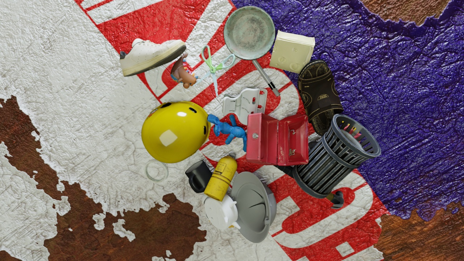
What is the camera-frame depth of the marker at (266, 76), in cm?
106.4
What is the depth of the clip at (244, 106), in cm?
108.8
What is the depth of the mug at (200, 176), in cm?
116.6
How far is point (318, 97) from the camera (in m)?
0.967
